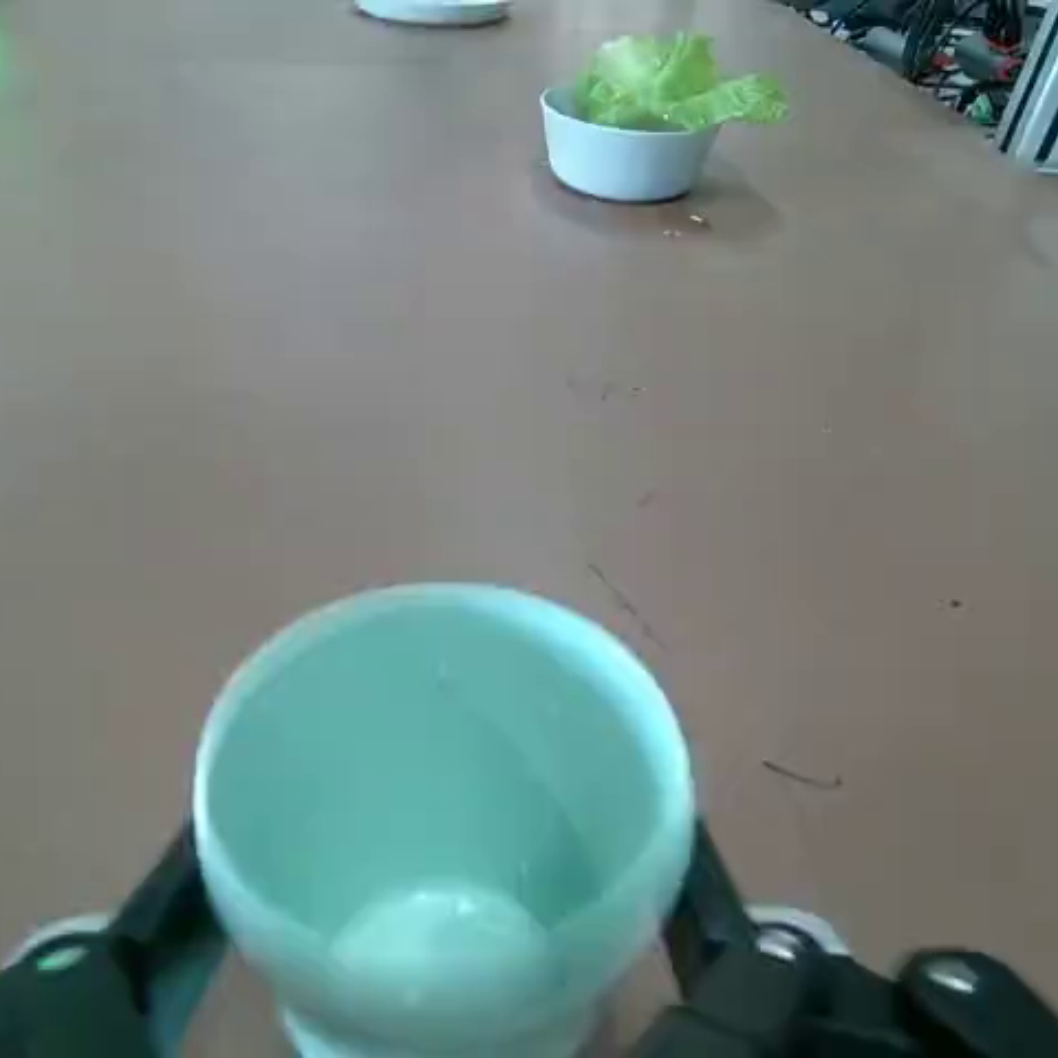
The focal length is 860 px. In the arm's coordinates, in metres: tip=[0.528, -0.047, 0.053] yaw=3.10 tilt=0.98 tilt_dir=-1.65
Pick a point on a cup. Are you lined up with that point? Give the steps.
Cup: at (446, 796)
Spot straight below the gripper: (449, 895)
Gap right in the picture: about -0.002 m
Gap up in the picture: about 0.007 m
Picture right, in the arm's axes = (cos(yaw), sin(yaw)) = (cos(3.10), sin(3.10)) = (-0.999, 0.042)
Picture up, in the arm's axes = (-sin(yaw), cos(yaw)) = (-0.042, -0.999)
Move = gap right * picture right + gap up * picture up = -0.002 * (-0.999, 0.042) + 0.007 * (-0.042, -0.999) = (0.002, -0.007) m
Target = tip + move = (0.528, -0.047) + (0.002, -0.007) = (0.530, -0.054) m
Distance to move = sqrt(0.002^2 + (-0.007)^2) = 0.007 m
Lined up (within 0.02 m)? 0.007 < 0.02, so yes
